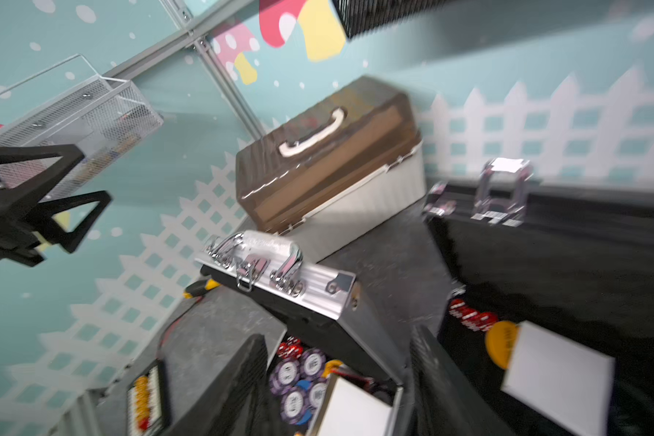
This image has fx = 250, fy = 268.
need to line the fingers up with the handle at pixel (x=311, y=139), which way, left or right?
Answer: left
If the gripper moves 200 millimetres in the direction it points, is it still short of the handle at pixel (x=311, y=139), or not? True or false?
Answer: True.
Please tell me the depth of the chrome latch at pixel (x=250, y=269) as seen from the camera. In mm, please. Digits only.
Answer: 224
Which way should I jog the tool to line it up with the chrome latch at pixel (x=250, y=269), left or right?
Answer: left
